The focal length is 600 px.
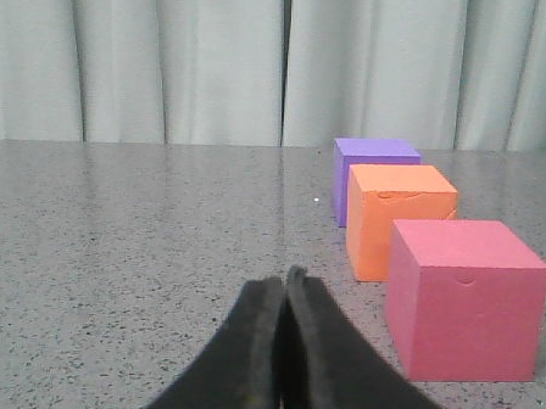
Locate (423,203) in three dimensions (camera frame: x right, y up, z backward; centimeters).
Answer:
(9.3, 0.0, -36.8)

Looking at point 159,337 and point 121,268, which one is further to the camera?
point 121,268

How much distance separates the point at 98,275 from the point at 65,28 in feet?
1.301

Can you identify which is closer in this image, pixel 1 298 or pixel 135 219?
pixel 1 298

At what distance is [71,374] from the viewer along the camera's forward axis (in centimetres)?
29.2

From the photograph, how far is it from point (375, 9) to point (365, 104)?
0.113 metres

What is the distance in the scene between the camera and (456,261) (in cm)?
27.5

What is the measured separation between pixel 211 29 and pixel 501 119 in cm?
36.3

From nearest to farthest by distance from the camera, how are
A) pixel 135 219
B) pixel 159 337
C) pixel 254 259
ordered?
1. pixel 159 337
2. pixel 254 259
3. pixel 135 219

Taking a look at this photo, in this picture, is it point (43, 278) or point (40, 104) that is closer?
point (43, 278)

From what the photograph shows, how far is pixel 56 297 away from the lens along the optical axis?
36.4 centimetres

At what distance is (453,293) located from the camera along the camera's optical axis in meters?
0.274

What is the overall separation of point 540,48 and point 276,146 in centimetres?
32.7

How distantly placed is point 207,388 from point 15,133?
70.6cm

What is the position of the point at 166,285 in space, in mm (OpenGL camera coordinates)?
(-67, -51, -379)

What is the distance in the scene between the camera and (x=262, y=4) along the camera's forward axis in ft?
2.196

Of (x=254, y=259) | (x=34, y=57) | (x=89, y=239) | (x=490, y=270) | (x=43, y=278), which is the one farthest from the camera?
(x=34, y=57)

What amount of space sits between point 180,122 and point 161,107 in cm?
2.9

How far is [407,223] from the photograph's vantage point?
1.049ft

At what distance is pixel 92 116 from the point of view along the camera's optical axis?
0.722 metres

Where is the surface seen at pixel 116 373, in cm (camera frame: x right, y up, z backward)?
(-7.5, -8.1, -29.3)

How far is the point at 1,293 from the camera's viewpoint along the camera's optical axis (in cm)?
36.8

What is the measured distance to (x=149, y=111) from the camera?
0.712 m
